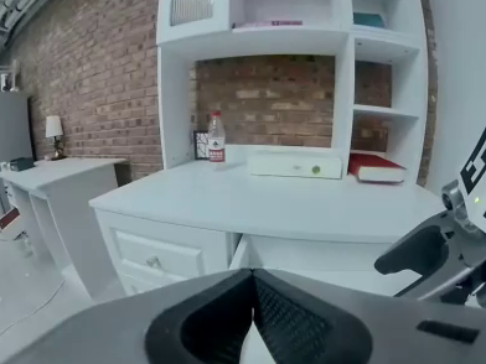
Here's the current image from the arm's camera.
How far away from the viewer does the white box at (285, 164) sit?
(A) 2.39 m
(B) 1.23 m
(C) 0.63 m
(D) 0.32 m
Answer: (C) 0.63 m
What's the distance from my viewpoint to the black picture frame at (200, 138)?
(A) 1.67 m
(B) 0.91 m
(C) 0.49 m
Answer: (B) 0.91 m
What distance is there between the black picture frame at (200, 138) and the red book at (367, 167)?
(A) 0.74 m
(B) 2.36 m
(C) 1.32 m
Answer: (A) 0.74 m
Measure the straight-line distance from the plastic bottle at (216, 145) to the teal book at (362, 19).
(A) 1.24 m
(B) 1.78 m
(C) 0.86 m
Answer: (C) 0.86 m
